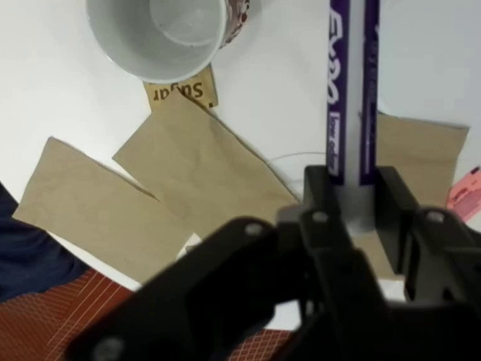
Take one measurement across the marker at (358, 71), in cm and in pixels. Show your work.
True size: about 1.7 cm
Endpoints: (327, 71), (377, 72)
Size in the image = sqrt((377 - 327)^2 + (72 - 71)^2) = 50 px
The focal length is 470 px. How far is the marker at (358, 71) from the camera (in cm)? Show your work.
Distance = focal length * true size / size in the image = 470 * 1.7 / 50 = 16.0 cm
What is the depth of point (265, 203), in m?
0.447
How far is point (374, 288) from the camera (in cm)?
9.1
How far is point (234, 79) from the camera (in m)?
0.403
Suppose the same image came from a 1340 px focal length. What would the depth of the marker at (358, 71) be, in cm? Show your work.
Distance = focal length * true size / size in the image = 1340 * 1.7 / 50 = 45.6 cm
